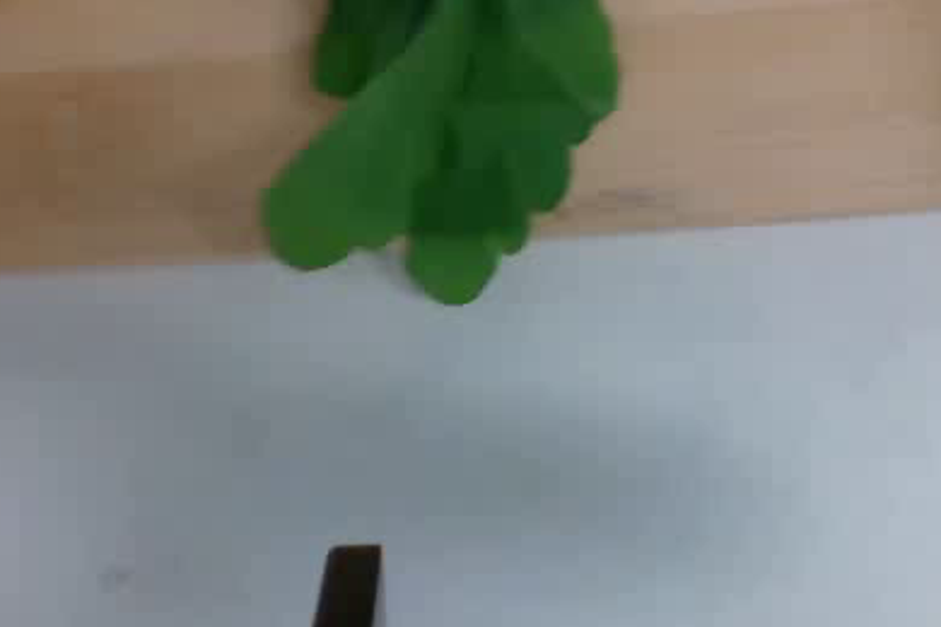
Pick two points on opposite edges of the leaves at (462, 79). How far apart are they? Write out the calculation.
Real size ≈ 6.5 cm
Endpoints: (319, 36), (601, 122)
Size in pixels = sqrt((601 - 319)^2 + (122 - 36)^2) = 295 px
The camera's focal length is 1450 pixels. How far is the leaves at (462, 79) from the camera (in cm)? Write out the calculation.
Depth = focal length * real size / size in pixels = 1450 * 6.5 / 295 = 31.9 cm
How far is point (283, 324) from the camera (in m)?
0.34
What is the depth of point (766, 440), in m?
0.32
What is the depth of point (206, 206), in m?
0.34
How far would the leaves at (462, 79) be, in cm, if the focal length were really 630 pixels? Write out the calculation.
Depth = focal length * real size / size in pixels = 630 * 6.5 / 295 = 13.9 cm
